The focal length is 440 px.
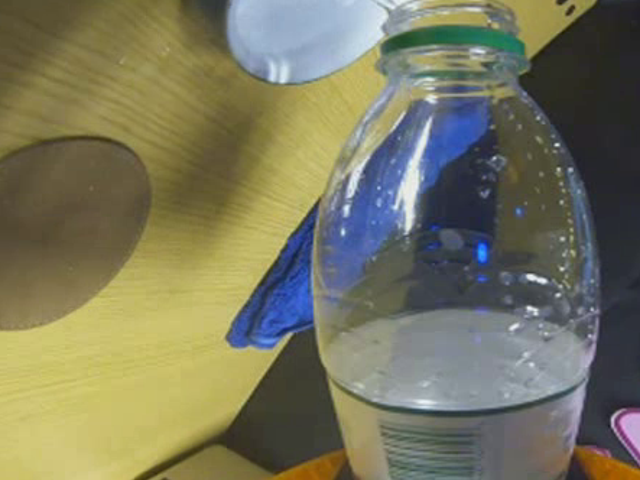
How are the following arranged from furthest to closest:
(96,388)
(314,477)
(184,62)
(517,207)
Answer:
(96,388) → (184,62) → (314,477) → (517,207)

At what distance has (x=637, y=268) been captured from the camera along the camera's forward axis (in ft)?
1.15

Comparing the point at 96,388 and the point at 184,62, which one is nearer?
the point at 184,62

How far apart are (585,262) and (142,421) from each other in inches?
14.31

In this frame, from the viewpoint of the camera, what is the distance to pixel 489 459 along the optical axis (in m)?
0.08

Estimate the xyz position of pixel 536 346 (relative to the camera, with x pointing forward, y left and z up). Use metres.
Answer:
(0.077, -0.043, -0.024)

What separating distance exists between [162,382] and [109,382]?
70 millimetres

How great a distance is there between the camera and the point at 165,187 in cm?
21.1

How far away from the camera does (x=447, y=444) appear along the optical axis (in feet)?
0.27

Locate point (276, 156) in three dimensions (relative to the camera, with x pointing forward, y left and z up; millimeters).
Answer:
(273, 30, 60)

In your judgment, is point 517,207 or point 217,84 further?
point 217,84

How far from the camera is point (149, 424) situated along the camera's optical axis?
1.095 feet

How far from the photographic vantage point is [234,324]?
1.168 ft

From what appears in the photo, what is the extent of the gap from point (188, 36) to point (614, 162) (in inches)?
17.69

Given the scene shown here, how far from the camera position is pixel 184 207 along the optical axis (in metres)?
0.23

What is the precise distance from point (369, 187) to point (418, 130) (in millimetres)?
17

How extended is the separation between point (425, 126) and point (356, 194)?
0.071 ft

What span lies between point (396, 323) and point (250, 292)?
0.28 meters

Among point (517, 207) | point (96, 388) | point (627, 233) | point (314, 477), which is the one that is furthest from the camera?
point (627, 233)

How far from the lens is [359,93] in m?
0.29

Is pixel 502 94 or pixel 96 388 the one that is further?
pixel 96 388

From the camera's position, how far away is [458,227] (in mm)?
81

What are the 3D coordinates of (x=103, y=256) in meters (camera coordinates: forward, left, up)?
(0.196, 0.113, -0.003)
